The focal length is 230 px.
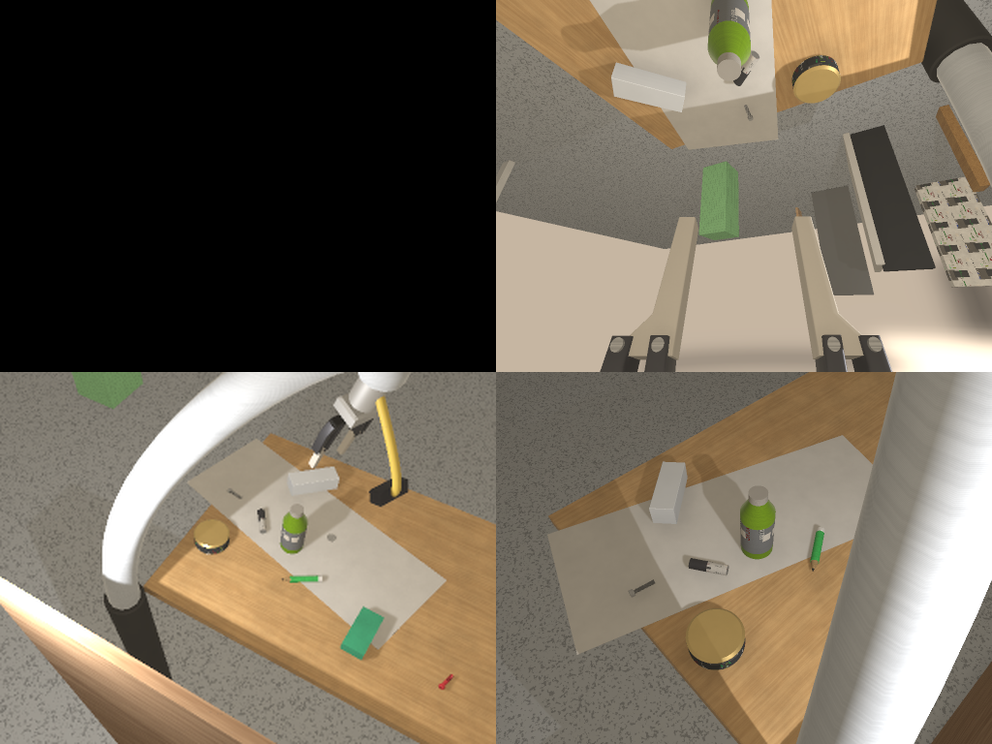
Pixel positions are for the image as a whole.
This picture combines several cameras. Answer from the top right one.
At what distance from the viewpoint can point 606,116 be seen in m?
1.68

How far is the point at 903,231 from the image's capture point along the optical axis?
1.49 m

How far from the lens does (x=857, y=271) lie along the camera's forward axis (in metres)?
2.42

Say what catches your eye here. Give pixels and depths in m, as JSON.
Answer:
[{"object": "battery", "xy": [747, 68], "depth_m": 0.409}, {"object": "block", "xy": [648, 87], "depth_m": 0.416}, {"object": "bolt", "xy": [748, 113], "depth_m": 0.522}, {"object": "bottle", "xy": [730, 36], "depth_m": 0.278}, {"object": "can", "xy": [816, 78], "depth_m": 0.412}]

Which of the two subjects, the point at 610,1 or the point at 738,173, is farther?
the point at 738,173

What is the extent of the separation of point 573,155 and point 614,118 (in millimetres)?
771

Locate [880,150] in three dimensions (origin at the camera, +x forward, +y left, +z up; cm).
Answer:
(175.2, -103.1, 26.8)

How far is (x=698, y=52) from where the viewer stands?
400 millimetres

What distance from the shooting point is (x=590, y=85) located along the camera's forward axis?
457 mm

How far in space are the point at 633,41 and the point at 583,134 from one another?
1.84 meters

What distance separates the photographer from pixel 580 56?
40.3 centimetres

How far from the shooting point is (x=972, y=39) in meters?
0.37

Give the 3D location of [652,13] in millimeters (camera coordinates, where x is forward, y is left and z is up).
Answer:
(343, 136, 257)

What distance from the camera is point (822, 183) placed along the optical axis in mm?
2742

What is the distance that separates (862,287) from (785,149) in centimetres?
161.5

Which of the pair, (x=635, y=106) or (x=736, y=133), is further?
(x=736, y=133)

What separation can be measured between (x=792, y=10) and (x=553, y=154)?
98.48 inches

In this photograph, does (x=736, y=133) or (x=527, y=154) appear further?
(x=527, y=154)
